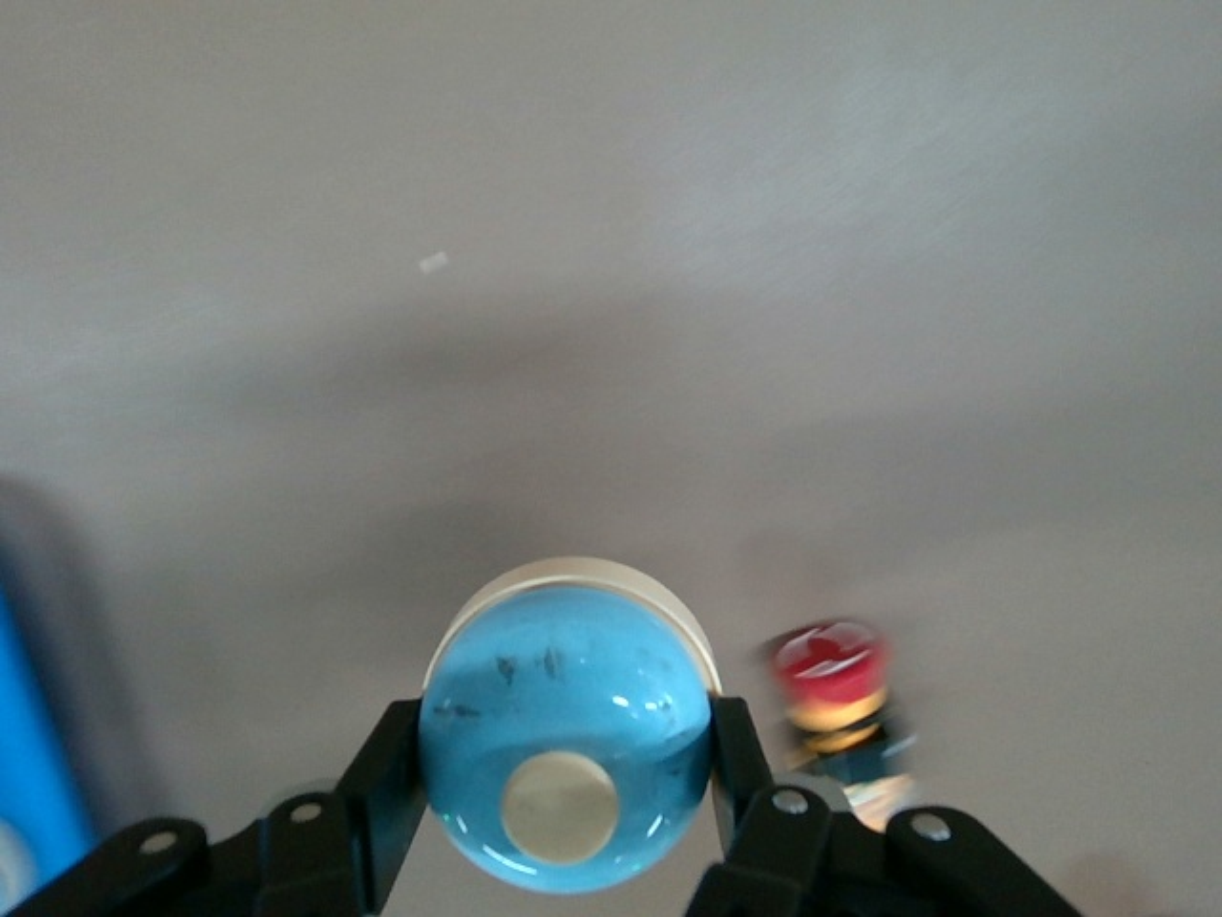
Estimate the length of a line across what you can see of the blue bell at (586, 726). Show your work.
Actual size ~ 5.5 cm
Opposite edges: (422, 709), (708, 740)
Apparent size = sqrt((708 - 422)**2 + (740 - 709)**2) = 288 px
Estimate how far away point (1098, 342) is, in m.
0.260
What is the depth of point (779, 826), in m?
0.107
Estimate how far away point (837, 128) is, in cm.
24.7
